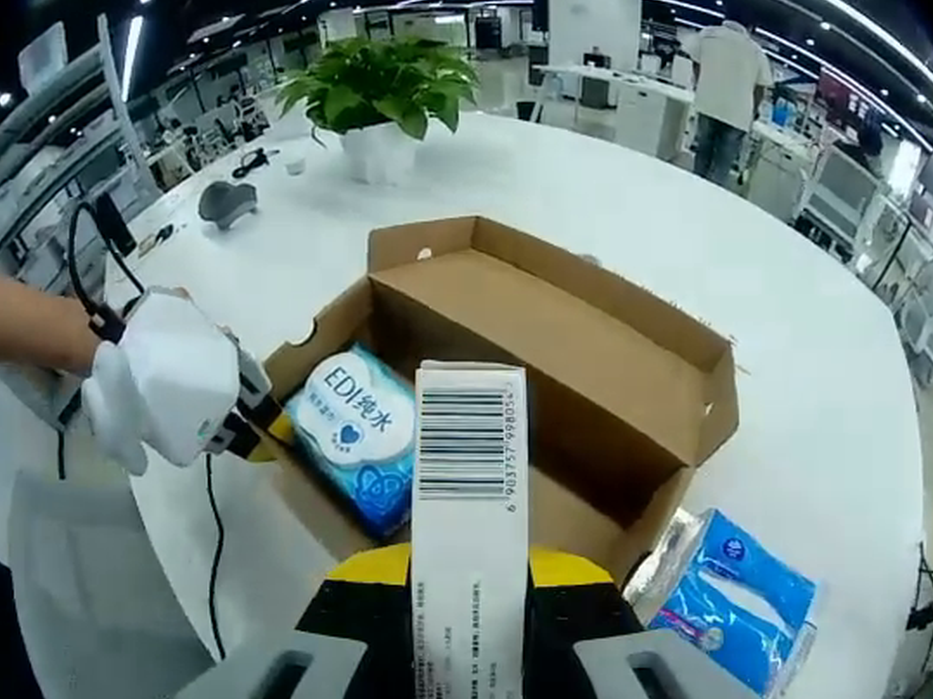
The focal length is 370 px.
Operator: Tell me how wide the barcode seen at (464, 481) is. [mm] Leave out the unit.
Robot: 22
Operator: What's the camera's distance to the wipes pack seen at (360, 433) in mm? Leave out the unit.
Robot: 244
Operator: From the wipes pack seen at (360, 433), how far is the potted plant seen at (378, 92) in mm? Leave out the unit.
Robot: 558
